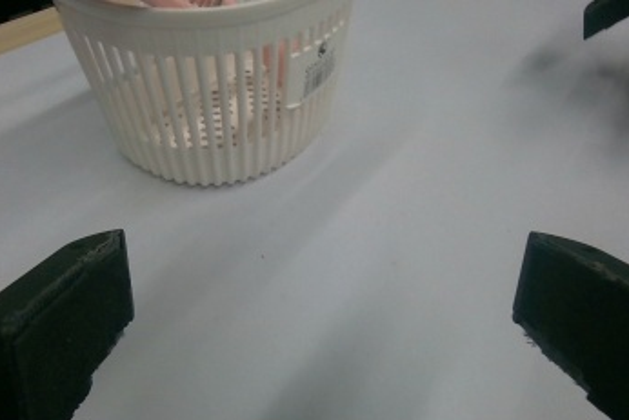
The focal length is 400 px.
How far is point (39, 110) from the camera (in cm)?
26.4
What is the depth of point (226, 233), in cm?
20.8
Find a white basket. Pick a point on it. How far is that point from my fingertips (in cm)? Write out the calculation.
Where the fingertips would meet: pixel (320, 244), depth ≈ 11.4 cm
White basket: pixel (215, 106), depth ≈ 18.7 cm
Forward = object depth - fingertip depth = 18.7 - 11.4 = 7.3 cm
Right of the fingertips ≈ -4.4 cm
Down from the fingertips ≈ -6.1 cm
Total distance = √(forward² + right² + down²) = √(7.3² + (-4.4)² + (-6.1)²) = 10.5 cm
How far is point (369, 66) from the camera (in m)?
0.319
